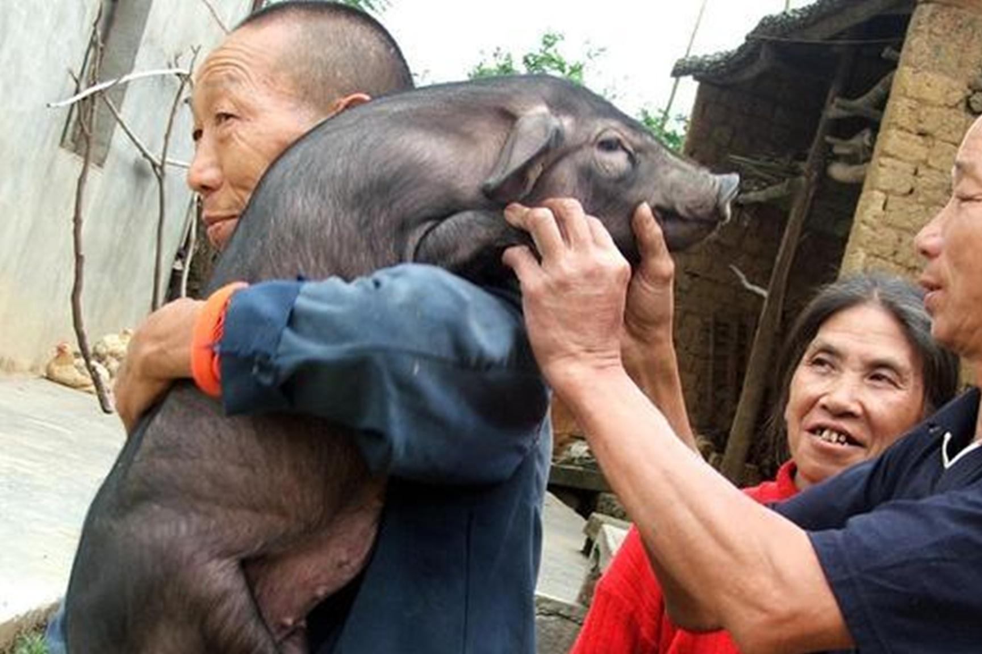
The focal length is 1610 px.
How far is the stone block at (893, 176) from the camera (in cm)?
852.3
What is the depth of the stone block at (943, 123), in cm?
854.7
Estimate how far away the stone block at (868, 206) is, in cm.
849.2
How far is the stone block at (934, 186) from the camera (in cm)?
856.2
